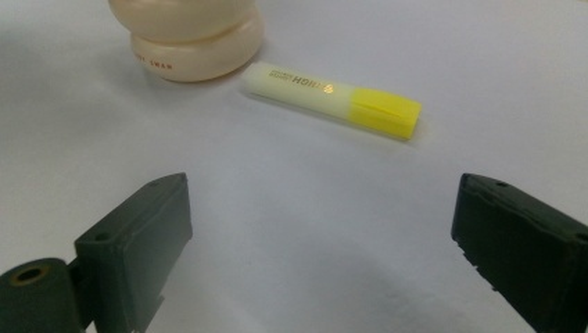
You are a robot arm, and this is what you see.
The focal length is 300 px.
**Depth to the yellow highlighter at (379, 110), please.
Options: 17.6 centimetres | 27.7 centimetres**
17.6 centimetres

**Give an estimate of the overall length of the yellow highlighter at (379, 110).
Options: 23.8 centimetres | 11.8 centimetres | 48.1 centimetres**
11.8 centimetres

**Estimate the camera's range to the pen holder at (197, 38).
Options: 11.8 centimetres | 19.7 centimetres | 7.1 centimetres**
19.7 centimetres

